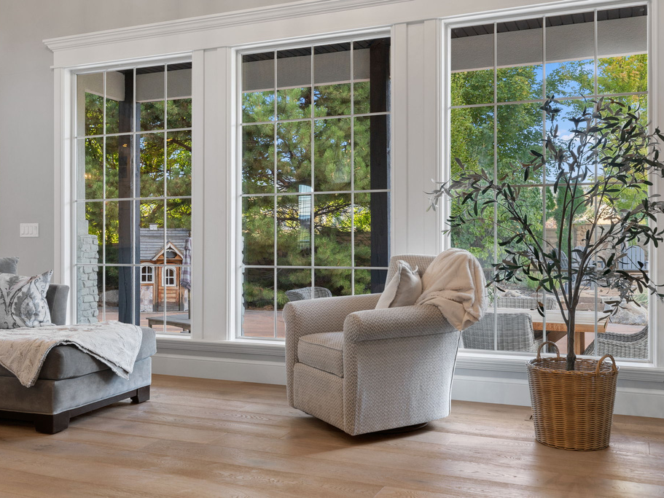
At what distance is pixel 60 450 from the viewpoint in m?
2.64

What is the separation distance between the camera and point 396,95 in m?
3.79

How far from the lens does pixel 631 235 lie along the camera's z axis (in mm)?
2699

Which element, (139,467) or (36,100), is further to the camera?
(36,100)

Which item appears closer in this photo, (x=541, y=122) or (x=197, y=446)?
(x=197, y=446)

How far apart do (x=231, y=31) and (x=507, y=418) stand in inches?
119

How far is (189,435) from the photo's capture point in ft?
9.42

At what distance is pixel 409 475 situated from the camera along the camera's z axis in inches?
92.9

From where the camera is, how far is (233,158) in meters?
4.22

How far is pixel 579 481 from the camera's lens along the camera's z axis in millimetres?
2307

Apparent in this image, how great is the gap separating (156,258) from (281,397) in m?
1.52

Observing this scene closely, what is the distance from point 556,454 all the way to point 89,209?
12.1 ft

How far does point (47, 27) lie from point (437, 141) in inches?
128

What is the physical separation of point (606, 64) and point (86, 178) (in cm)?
368

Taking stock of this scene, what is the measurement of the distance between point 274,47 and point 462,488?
3068mm

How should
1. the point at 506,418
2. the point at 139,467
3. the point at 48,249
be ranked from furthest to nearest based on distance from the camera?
1. the point at 48,249
2. the point at 506,418
3. the point at 139,467

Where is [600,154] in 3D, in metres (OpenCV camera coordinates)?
(1.48, -0.52, 3.40)

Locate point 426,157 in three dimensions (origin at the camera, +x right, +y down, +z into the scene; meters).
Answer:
(0.57, -0.55, 3.72)

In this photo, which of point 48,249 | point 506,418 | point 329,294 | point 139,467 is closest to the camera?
point 139,467

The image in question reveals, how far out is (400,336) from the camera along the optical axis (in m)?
2.82

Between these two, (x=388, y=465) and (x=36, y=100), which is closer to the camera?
(x=388, y=465)

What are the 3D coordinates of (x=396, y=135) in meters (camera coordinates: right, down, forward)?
(0.40, -0.70, 3.79)

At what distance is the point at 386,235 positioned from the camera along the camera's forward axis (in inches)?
153
